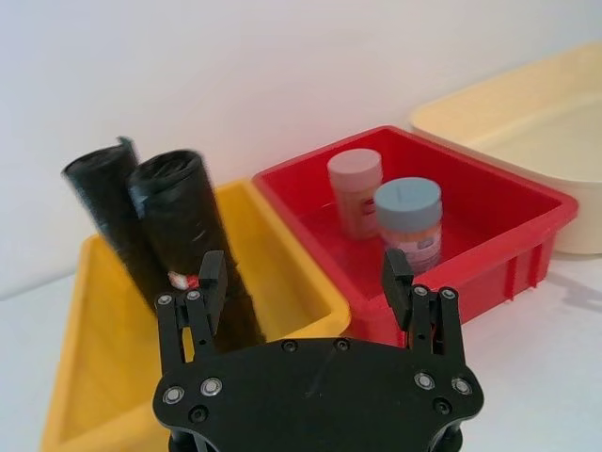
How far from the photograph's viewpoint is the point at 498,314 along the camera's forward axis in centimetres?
30.6

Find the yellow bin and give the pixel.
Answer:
(86,358)

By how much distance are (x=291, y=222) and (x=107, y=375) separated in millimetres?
193

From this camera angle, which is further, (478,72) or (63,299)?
(478,72)

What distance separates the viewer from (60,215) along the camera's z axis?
0.432 meters

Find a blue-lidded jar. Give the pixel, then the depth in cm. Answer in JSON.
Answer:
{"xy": [409, 221], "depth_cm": 30.6}

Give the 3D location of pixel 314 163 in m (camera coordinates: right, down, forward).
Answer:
(0.018, -0.080, 0.463)

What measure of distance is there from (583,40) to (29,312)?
36.63 inches

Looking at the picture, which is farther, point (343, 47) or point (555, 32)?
point (555, 32)

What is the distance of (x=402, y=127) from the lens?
0.555 meters

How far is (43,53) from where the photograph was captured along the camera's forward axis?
0.352 m

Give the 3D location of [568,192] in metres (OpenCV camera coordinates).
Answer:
(0.223, -0.029, 0.304)

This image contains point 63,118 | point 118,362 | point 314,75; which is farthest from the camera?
point 314,75

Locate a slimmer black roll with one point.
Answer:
(104, 201)

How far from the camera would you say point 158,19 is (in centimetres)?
37.6

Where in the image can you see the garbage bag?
(183, 221)

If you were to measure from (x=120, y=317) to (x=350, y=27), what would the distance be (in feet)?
1.405

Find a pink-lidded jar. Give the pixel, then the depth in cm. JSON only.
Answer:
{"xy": [356, 188], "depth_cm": 37.9}

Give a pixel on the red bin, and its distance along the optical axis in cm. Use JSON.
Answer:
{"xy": [499, 201], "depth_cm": 35.1}

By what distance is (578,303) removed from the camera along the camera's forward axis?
0.306 metres

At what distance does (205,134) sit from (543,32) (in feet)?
1.848

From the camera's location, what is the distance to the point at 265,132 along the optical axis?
47.2cm

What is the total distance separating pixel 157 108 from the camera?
411mm
